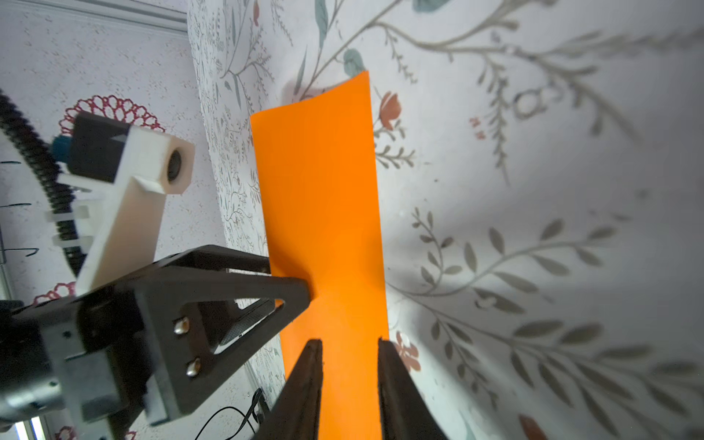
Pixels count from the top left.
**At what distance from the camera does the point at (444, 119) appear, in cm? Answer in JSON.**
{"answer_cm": 7.4}

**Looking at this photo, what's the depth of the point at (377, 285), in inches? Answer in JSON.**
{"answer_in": 4.5}

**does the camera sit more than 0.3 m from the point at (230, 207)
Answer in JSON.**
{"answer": true}

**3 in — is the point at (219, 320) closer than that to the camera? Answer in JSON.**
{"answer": false}

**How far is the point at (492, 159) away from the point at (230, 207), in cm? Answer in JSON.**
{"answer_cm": 44.5}

